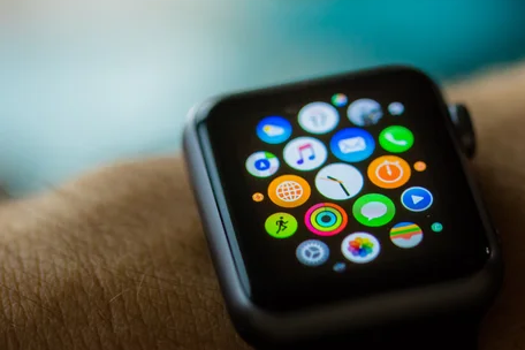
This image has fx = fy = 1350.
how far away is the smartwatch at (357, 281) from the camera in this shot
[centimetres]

Roughly 17.6 cm

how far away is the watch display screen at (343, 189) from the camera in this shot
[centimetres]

Roughly 18.7 cm

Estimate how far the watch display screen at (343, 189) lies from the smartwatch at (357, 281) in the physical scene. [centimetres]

Roughly 1.7 cm

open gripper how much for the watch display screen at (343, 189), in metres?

Roughly 0.033 m

